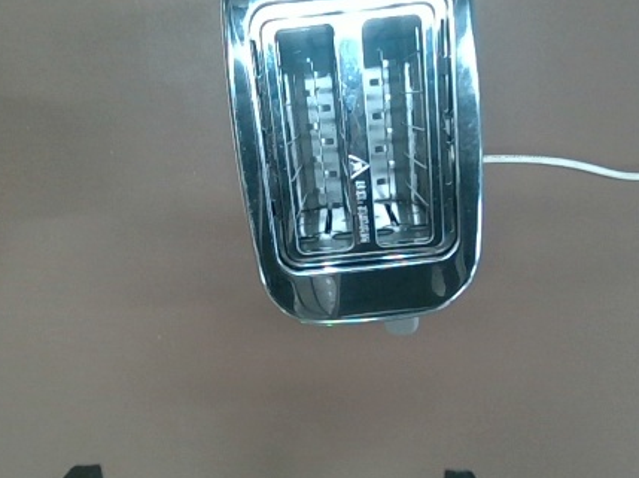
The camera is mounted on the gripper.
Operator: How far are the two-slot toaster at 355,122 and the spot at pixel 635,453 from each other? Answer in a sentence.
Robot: A straight line from the two-slot toaster at 355,122 to the spot at pixel 635,453 would be 19.7 inches long.
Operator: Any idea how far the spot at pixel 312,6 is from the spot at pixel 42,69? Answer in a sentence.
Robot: The spot at pixel 42,69 lies at a distance from the spot at pixel 312,6 of about 12.4 inches.
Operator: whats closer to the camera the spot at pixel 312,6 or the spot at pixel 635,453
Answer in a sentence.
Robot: Looking at the spot at pixel 312,6 and the spot at pixel 635,453, what sits nearer the lens is the spot at pixel 312,6.
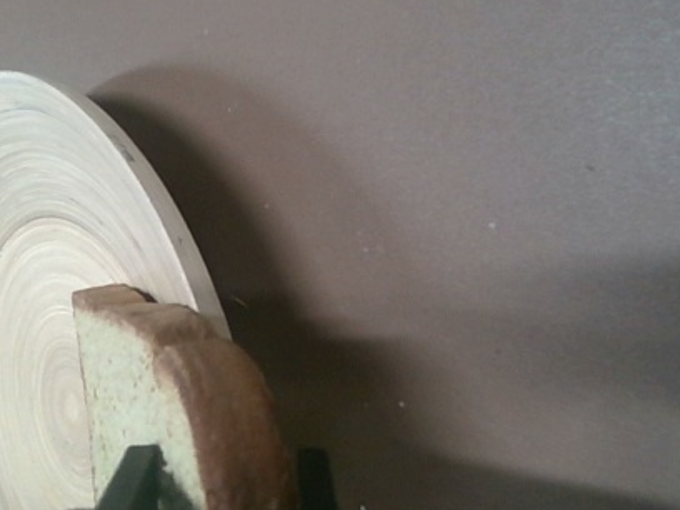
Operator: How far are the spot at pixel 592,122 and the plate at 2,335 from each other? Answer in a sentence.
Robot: A straight line from the spot at pixel 592,122 to the plate at 2,335 would be 11.7 inches long.
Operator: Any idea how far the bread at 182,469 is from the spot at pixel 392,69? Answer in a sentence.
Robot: The spot at pixel 392,69 lies at a distance from the bread at 182,469 of about 4.7 inches.
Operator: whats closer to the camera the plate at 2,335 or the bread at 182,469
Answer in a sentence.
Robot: Looking at the plate at 2,335 and the bread at 182,469, what sits nearer the lens is the bread.
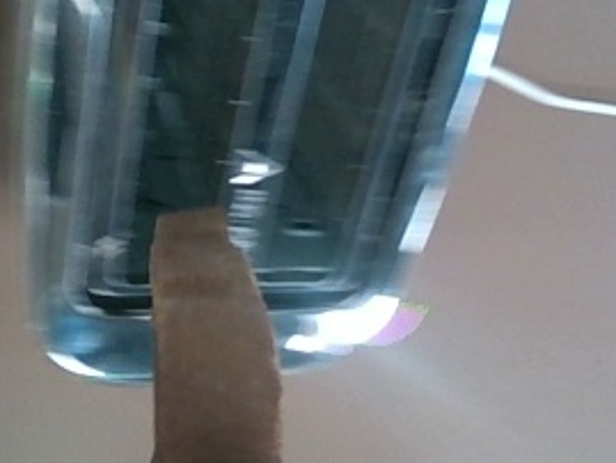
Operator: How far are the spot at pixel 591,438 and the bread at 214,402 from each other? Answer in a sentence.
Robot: A straight line from the spot at pixel 591,438 to the bread at 214,402 would be 29.6 inches long.
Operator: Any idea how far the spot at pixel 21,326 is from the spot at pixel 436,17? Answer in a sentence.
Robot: The spot at pixel 436,17 lies at a distance from the spot at pixel 21,326 of about 14.2 inches.
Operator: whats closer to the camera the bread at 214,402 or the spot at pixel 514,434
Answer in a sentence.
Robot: Looking at the bread at 214,402 and the spot at pixel 514,434, what sits nearer the lens is the bread at 214,402.
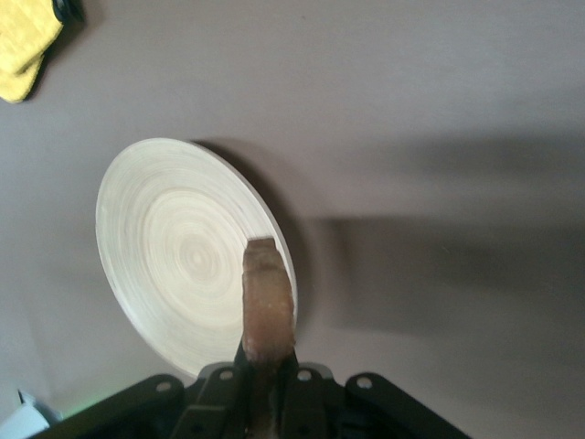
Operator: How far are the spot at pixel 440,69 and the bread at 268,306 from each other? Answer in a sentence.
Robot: A straight line from the spot at pixel 440,69 to the bread at 268,306 would be 9.2 inches long.
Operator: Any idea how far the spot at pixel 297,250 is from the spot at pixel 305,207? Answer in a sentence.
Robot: The spot at pixel 305,207 lies at a distance from the spot at pixel 297,250 of about 2.0 inches.
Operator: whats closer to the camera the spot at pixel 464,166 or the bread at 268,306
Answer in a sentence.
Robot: Looking at the spot at pixel 464,166 and the bread at 268,306, what sits nearer the lens is the bread at 268,306.
